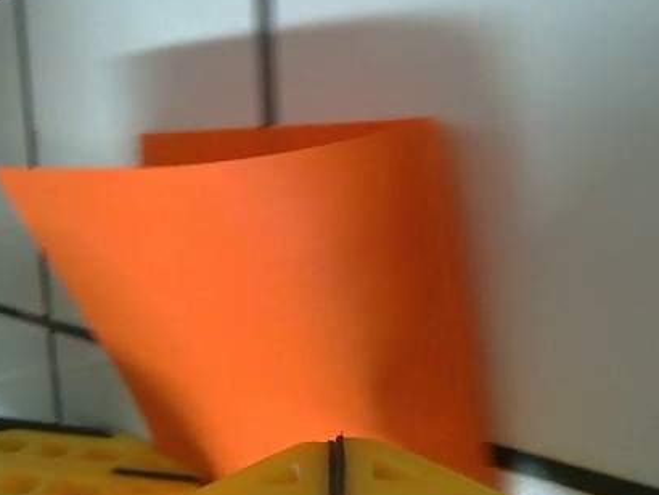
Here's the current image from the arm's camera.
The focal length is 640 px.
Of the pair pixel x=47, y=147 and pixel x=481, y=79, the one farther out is pixel x=47, y=147.
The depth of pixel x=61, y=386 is 19.3 cm.
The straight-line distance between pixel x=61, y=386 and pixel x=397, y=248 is 14.0 cm.
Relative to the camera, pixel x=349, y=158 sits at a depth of 9.2 cm.
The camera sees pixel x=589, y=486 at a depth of 9.1 cm.
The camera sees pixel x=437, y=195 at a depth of 9.9 cm.
